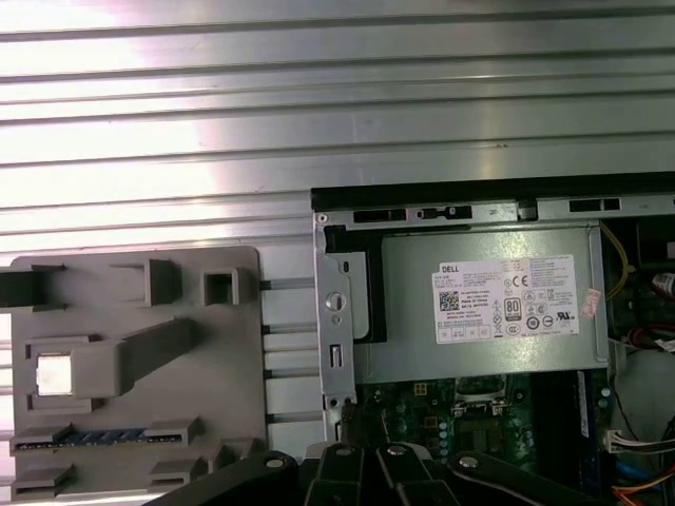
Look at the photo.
[INFO] point [562, 129]-point [502, 333] closer to camera: Point [502, 333]
[INFO] range point [502, 333] to point [562, 129]: 26.2 cm
[INFO] depth at point [461, 397]: 35.4 cm
[INFO] point [461, 397] → point [363, 100] length: 27.8 cm
[INFO] point [402, 155] depth (from camera): 38.4 cm
